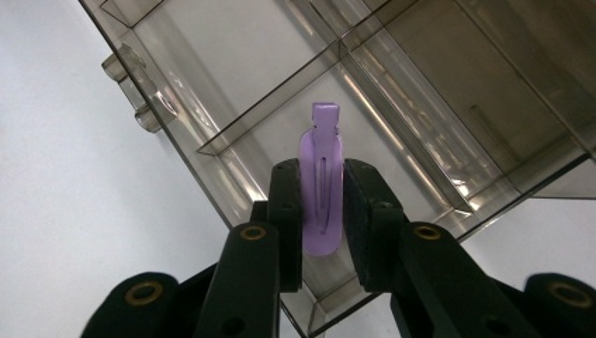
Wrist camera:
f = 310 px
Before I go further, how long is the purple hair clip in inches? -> 2 inches
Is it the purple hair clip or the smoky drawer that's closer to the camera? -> the purple hair clip
